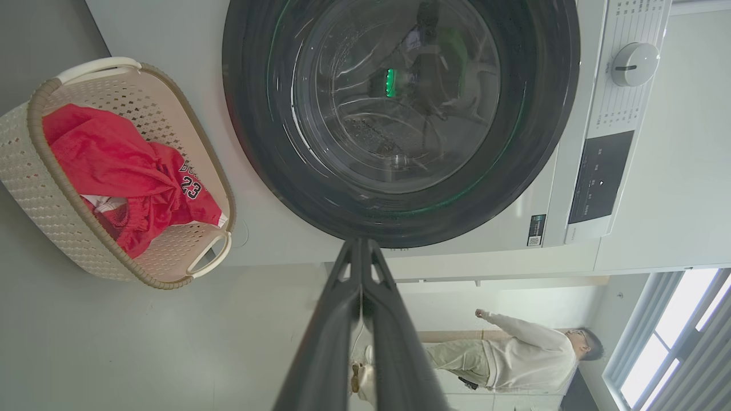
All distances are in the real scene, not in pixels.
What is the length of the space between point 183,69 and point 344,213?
1.061 feet

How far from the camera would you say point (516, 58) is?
0.35m

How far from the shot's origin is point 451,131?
1.452ft

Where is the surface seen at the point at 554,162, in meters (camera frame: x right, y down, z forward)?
(0.275, -0.087, 0.400)

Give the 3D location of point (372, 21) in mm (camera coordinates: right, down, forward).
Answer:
(8, -290, 391)

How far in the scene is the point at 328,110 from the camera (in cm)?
45.6

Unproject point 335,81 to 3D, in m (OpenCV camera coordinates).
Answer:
(-0.050, -0.225, 0.439)

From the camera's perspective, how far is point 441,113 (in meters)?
0.44

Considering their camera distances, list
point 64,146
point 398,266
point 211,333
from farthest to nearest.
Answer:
1. point 398,266
2. point 211,333
3. point 64,146

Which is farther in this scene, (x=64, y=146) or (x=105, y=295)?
(x=105, y=295)

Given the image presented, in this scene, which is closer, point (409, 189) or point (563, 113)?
point (563, 113)

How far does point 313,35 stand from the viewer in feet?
1.28

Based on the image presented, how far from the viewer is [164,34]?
373mm

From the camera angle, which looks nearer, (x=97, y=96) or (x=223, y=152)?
(x=97, y=96)

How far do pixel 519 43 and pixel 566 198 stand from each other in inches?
9.46

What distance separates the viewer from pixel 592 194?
16.39 inches

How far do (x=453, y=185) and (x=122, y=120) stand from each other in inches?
18.70

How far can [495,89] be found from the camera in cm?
39.7

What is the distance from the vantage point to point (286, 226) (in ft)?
1.74

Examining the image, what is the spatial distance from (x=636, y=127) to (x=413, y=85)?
31.1 centimetres

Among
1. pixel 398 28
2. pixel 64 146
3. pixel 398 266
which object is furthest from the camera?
pixel 398 266

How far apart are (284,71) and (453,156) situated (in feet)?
0.94

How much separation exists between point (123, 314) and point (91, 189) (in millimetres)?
219
